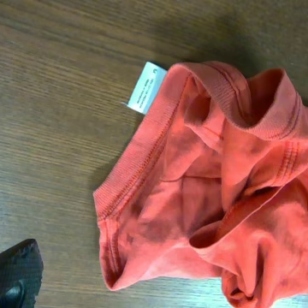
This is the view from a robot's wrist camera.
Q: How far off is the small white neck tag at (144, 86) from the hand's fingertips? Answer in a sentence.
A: From the end effector fingertips to the small white neck tag at (144, 86) it is 5.0 inches.
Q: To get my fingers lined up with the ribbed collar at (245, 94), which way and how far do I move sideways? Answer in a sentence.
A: With respect to the gripper tips, the lateral displacement of the ribbed collar at (245, 94) is 1.6 inches to the right.
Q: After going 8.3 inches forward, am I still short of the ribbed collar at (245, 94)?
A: no
